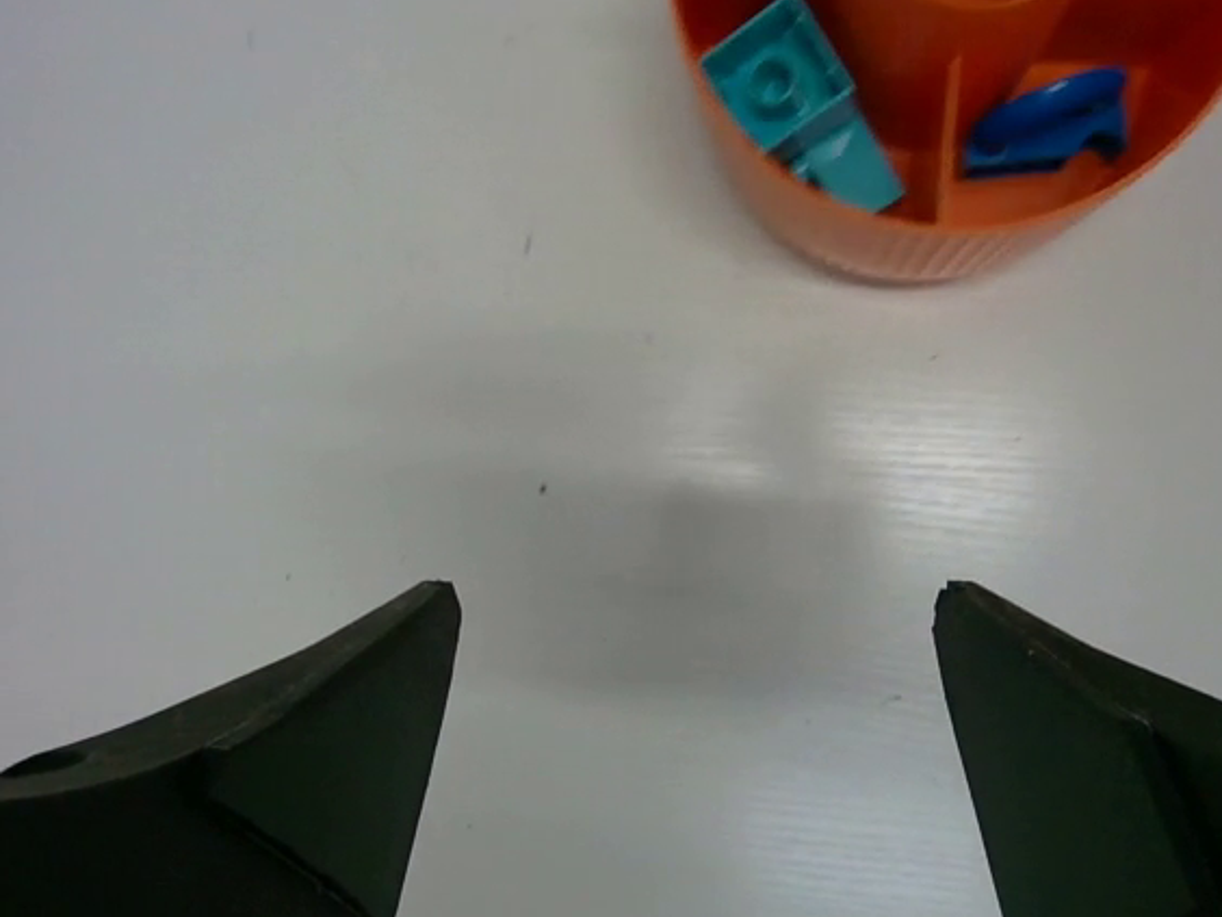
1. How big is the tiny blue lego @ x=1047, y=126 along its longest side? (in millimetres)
47 mm or so.
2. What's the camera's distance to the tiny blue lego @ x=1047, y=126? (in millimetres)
251 mm or so.
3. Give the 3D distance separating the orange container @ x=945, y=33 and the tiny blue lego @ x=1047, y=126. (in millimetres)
Roughly 69 mm in a straight line.
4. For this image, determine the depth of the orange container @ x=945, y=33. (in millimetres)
The camera is 198 mm from the orange container @ x=945, y=33.
